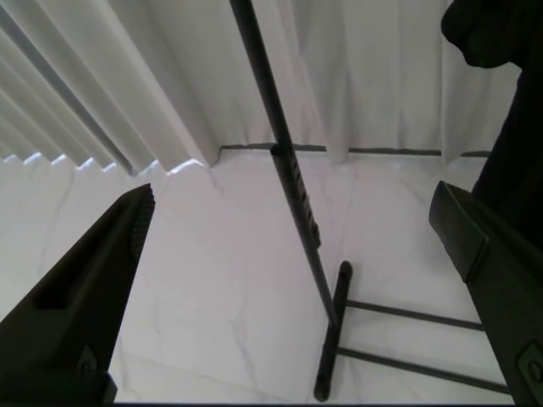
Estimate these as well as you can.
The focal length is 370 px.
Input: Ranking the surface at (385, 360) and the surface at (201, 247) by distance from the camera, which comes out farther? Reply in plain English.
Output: Probably the surface at (201, 247).
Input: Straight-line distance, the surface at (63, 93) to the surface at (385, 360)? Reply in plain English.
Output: Straight line: 1449 millimeters.
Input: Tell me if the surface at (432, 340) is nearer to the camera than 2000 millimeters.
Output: yes
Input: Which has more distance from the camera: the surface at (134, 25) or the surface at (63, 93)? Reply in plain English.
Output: The surface at (63, 93).
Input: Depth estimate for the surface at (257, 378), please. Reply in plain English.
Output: 1060 millimeters.
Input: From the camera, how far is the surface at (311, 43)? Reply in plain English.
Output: About 1131 millimeters from the camera.
